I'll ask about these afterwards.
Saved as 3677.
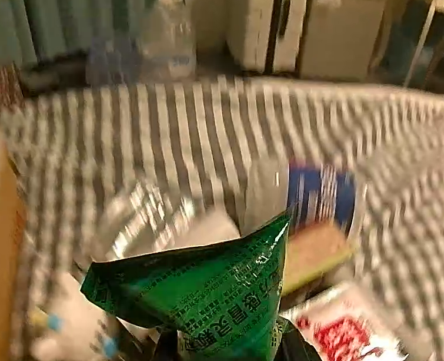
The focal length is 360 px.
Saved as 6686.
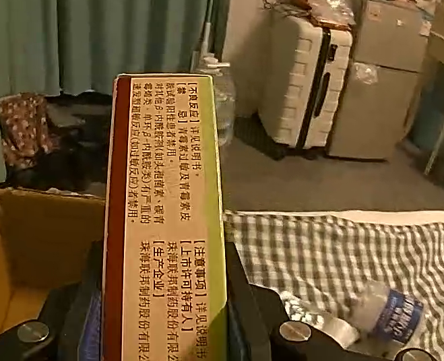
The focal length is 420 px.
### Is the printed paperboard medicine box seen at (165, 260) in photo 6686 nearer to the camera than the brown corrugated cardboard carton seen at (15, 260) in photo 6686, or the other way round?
printed paperboard medicine box

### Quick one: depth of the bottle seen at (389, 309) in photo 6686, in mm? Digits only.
420

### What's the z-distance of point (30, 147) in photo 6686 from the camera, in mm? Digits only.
1466

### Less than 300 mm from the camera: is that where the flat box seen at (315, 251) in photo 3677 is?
Yes.

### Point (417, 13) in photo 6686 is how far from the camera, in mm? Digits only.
1599

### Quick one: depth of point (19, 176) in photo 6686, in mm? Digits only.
1370

